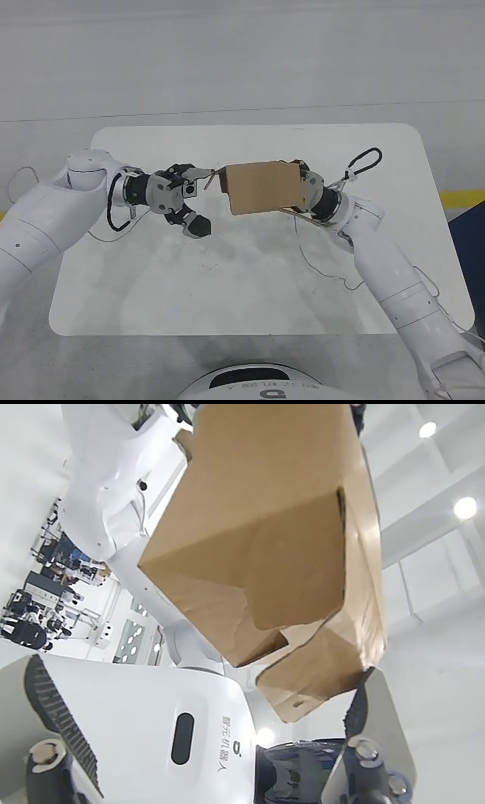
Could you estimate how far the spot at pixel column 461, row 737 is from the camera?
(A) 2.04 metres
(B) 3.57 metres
B
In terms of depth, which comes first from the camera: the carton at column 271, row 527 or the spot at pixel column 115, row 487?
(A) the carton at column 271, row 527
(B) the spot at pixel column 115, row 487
A
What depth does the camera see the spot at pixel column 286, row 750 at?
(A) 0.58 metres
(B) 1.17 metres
A
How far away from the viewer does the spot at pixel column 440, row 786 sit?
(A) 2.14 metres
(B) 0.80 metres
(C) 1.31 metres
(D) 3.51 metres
D
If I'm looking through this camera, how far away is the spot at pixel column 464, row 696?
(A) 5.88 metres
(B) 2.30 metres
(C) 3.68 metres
C
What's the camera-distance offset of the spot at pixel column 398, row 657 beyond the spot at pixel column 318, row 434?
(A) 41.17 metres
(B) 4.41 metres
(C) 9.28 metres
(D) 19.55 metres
B
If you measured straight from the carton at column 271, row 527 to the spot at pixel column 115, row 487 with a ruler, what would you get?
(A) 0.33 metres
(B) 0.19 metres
A
